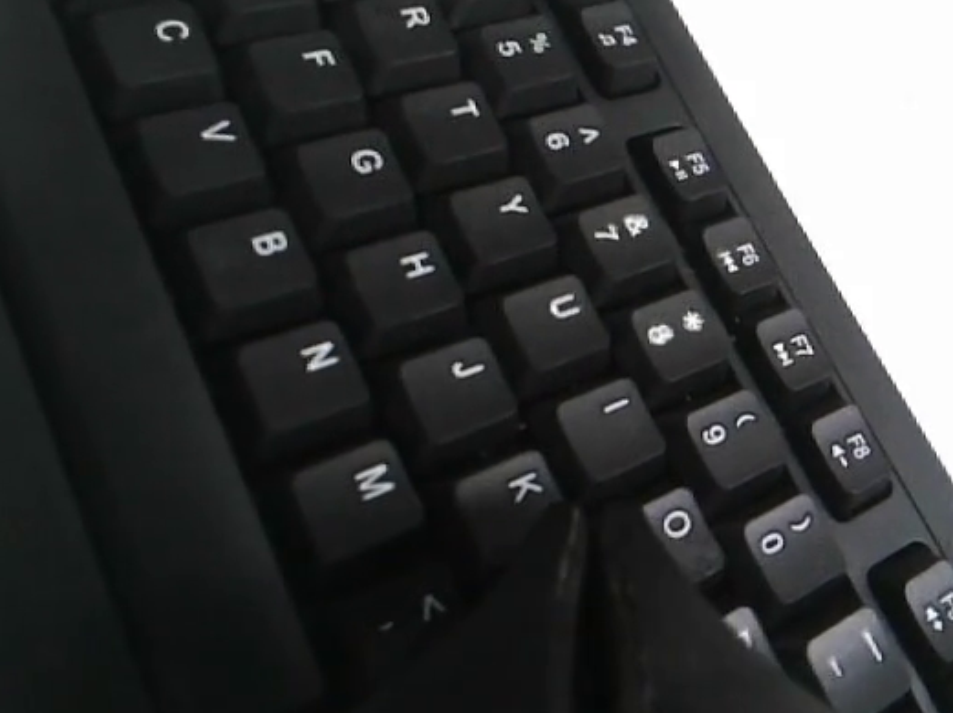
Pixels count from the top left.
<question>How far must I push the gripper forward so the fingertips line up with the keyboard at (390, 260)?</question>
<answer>Measured along the approach axis, the fingertips are short of the keyboard by 32mm.</answer>
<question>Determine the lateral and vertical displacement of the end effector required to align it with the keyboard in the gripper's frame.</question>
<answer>You point straight at the keyboard after moving 29mm to the left and 41mm up.</answer>
